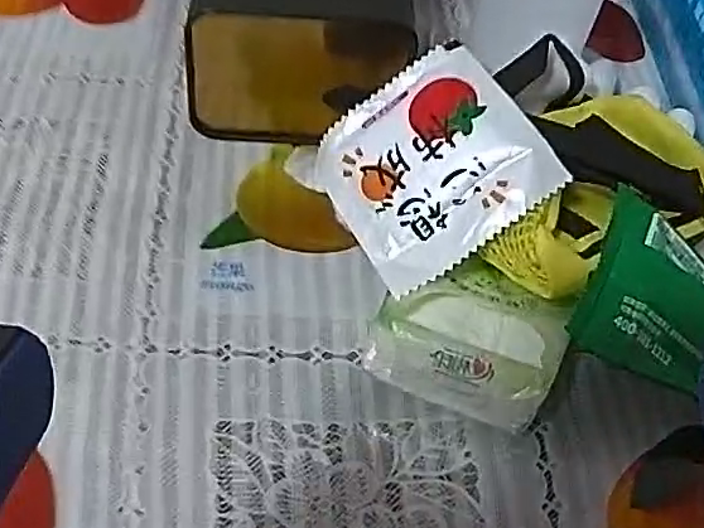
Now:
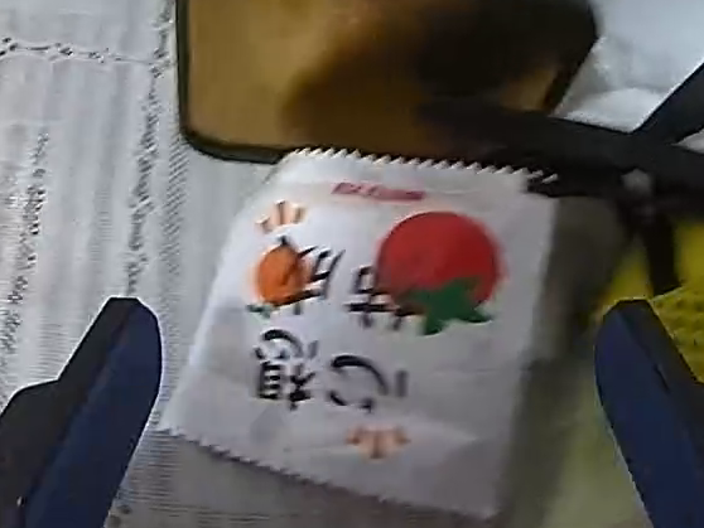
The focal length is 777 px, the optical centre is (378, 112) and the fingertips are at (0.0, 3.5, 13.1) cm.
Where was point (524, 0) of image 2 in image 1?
[378, 25]
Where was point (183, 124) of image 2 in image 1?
[192, 118]
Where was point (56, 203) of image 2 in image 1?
[116, 162]
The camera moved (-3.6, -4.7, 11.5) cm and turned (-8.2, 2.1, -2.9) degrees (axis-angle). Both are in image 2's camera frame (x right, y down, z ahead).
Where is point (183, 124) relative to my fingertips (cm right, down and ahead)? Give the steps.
Same point in image 1: (192, 118)
Lens distortion: small
Without the rotation = (192, 118) rotated by (8.2, -2.1, 2.9) degrees = (162, -5)
Shift in y = -5 - 124 = -129 px
Pixels from centre = -5 - 112 = -117 px
Depth = (focal length · move down - pixels from centre · move ahead) / shift = (777 · (-4.7) - (-117) · 11.5) / (-129) = (-3651.9 - (-1345.5)) / (-129) = -2306.4 / (-129) = 17.9 cm
Right of the camera = (x - centre x) · depth / focal length = (183 - 378) · 17.9 / 777 = -4.5 cm
Down from the camera = (y - centre y) · depth / focal length = (124 - 112) · 17.9 / 777 = 0.3 cm
Offset = (right, down, depth) - fingertips = (-4.5, 0.3, 17.9) - (0.0, 3.5, 13.1) = (-4.5, -3.2, 4.8) cm
If I closed now, would that point be between the fingertips? no
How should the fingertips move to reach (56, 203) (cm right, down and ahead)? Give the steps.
Same point in image 1: (116, 162)
Lens distortion: significant, but it mostly cancels in the depth
Without the rotation = (116, 162) rotated by (8.2, -2.1, 2.9) degrees = (84, 36)
Shift in y = 36 - 203 = -167 px
Pixels from centre = 36 - 112 = -76 px
Depth = (focal length · move down - pixels from centre · move ahead) / shift = (777 · (-4.7) - (-76) · 11.5) / (-167) = (-3651.9 - (-874)) / (-167) = -2777.9 / (-167) = 16.6 cm
Right of the camera ≈ -7.4 cm
Down from the camera ≈ 2.1 cm
Offset = (right, down, depth) - fingertips = (-7.4, 2.1, 16.6) - (0.0, 3.5, 13.1) = (-7.4, -1.4, 3.5) cm
If I closed now, would that point be between the fingertips? no
